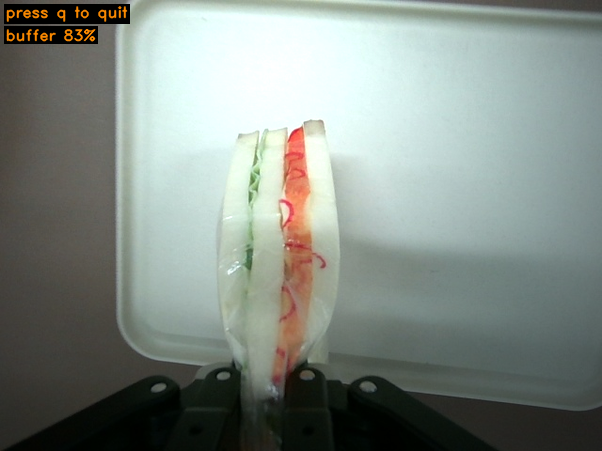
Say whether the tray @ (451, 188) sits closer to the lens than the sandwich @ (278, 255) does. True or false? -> false
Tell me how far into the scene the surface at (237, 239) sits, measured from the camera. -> roughly 14.5 centimeters
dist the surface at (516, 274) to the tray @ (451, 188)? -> roughly 8.1 centimeters
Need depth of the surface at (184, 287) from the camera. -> roughly 28.6 centimeters
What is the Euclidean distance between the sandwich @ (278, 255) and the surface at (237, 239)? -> roughly 1.8 centimeters
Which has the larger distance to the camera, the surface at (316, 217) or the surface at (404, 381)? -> the surface at (404, 381)
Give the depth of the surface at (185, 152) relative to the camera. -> roughly 26.7 centimeters
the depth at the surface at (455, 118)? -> roughly 25.0 centimeters
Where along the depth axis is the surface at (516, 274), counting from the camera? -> roughly 26.5 centimeters
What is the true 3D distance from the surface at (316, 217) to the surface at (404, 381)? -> roughly 19.7 centimeters
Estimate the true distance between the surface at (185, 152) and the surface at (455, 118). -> roughly 19.3 centimeters
